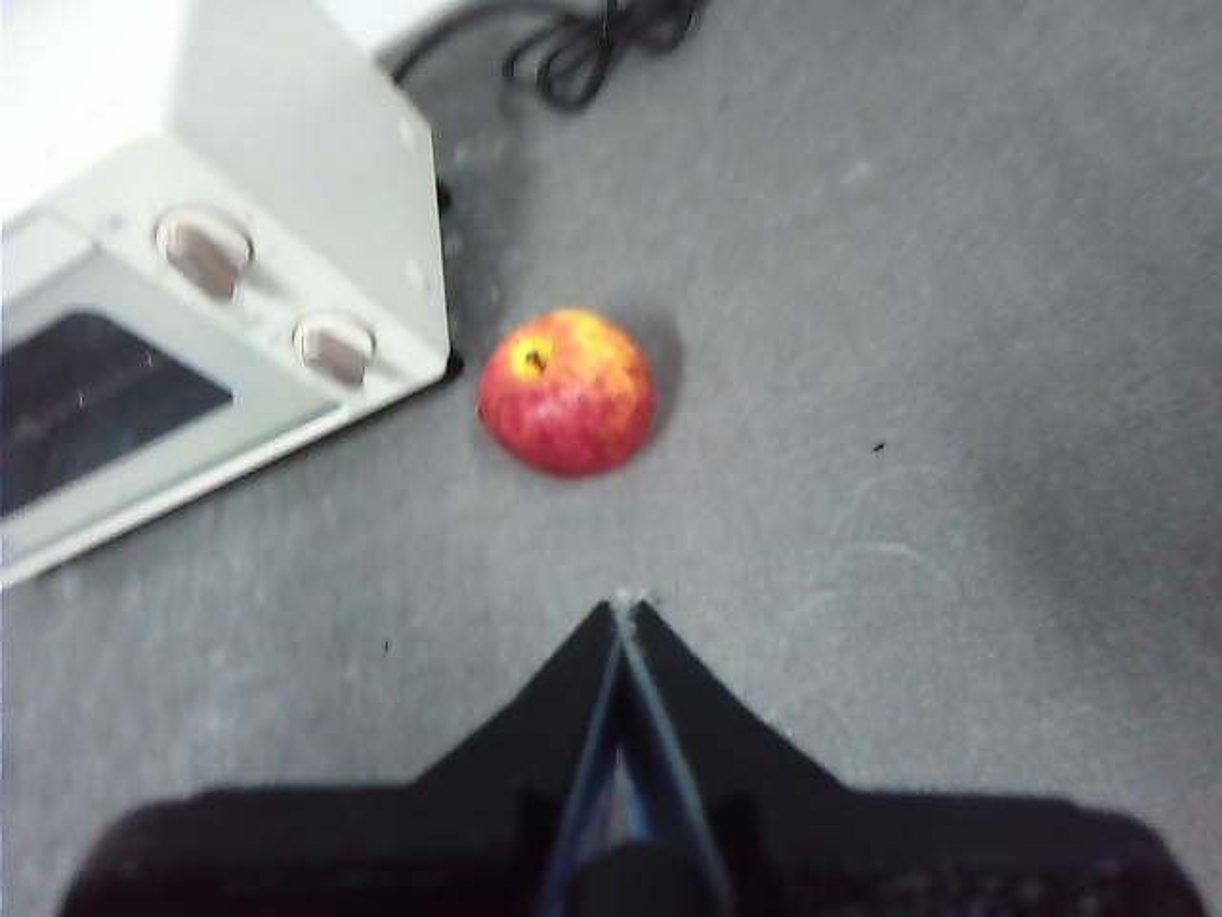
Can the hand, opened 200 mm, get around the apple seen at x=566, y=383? yes
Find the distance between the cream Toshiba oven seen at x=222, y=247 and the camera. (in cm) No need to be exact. 35 cm
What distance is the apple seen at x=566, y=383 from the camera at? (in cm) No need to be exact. 36 cm
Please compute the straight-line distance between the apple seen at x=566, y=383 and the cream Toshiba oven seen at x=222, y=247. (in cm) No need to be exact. 15 cm
